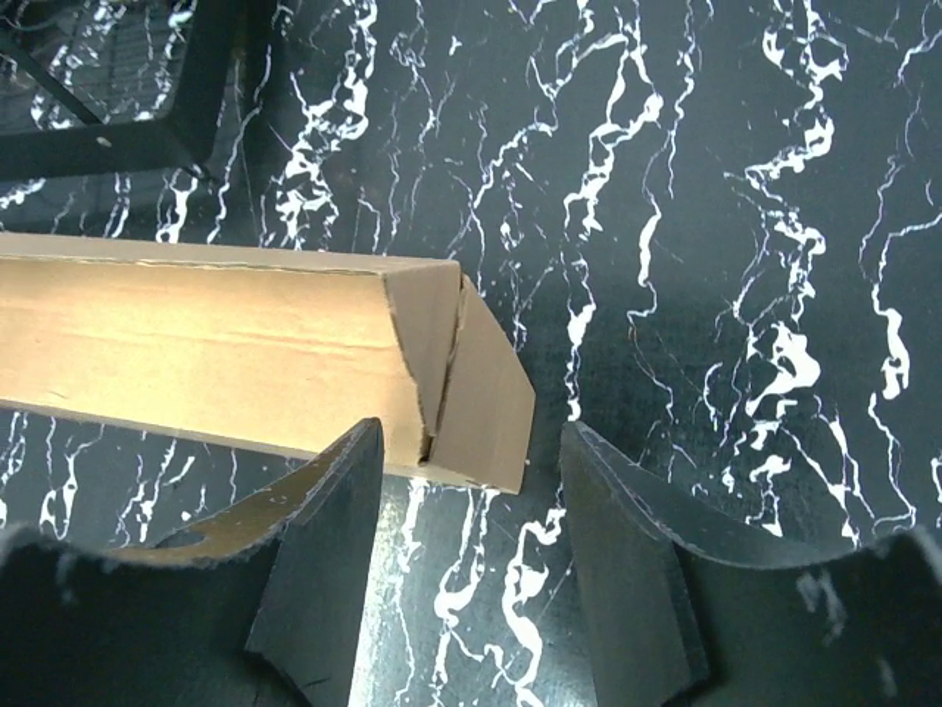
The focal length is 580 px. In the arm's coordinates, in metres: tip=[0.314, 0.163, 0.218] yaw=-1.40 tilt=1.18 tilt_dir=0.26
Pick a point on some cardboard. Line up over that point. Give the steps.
Cardboard: at (262, 349)
Where the gripper would land: (549, 493)
Error right in the image ≈ -0.068 m
Error up in the image ≈ 0.030 m
Image right, in the arm's axes = (cos(yaw), sin(yaw)) = (cos(-1.40), sin(-1.40)) = (0.170, -0.985)
Image up, in the arm's axes = (-sin(yaw), cos(yaw)) = (0.985, 0.170)
Move = error right · image right + error up · image up = -0.068 · (0.170, -0.985) + 0.030 · (0.985, 0.170) = (0.018, 0.072) m
Target = tip + move = (0.314, 0.163) + (0.018, 0.072) = (0.332, 0.235) m
Distance to move = √(0.018² + 0.072²) = 0.074 m
Lined up already (within 0.02 m)? 0.074 ≥ 0.02, so no
